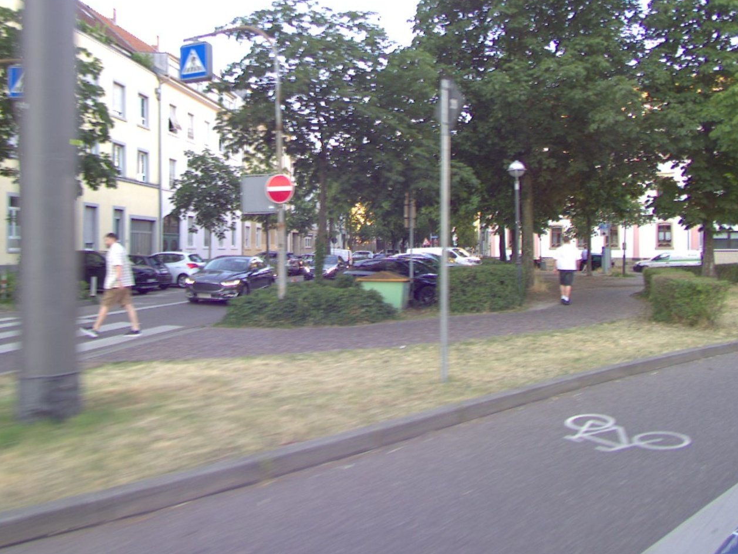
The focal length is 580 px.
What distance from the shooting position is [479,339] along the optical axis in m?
9.53

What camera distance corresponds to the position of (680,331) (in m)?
10.2

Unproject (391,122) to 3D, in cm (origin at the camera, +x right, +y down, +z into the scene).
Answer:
(47, -324, 1274)

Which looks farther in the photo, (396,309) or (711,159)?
(711,159)

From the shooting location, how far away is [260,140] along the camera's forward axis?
15.2 m

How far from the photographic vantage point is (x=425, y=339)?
9.81 m

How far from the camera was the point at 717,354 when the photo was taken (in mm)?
8568

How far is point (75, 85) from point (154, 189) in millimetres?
30982

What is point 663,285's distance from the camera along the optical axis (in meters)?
11.9

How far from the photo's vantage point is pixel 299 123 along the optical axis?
45.5 feet

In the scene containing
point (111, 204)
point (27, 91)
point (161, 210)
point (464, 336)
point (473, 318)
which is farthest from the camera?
point (161, 210)

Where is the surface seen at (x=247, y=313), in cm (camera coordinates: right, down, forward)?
(-261, 75, 1228)

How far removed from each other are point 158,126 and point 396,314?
26.1 meters

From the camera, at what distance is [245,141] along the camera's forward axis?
1418 cm

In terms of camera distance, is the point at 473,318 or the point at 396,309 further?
the point at 396,309

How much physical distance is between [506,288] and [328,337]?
585 centimetres

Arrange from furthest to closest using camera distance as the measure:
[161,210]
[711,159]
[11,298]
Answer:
[161,210] > [711,159] > [11,298]

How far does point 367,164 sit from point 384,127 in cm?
126

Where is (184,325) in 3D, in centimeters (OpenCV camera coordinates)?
(-389, 98, 1193)

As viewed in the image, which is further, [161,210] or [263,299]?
[161,210]

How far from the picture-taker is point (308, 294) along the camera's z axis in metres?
12.5

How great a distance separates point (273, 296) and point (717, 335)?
7.92 meters

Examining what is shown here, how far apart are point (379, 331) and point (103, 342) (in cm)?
485
